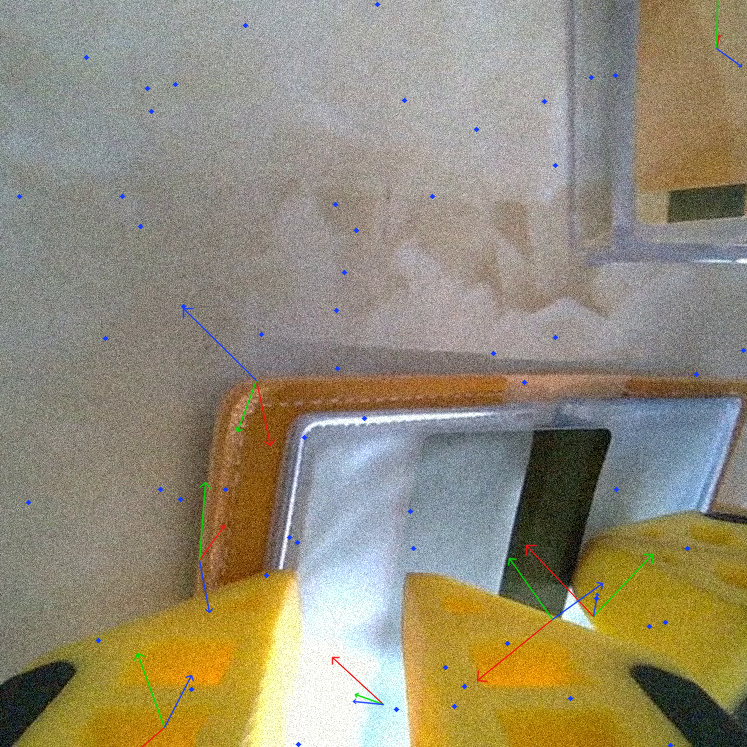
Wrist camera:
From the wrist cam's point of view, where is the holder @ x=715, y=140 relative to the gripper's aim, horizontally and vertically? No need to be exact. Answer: Right: 6 centimetres, up: 6 centimetres
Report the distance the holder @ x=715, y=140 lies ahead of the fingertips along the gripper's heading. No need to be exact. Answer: 5 centimetres
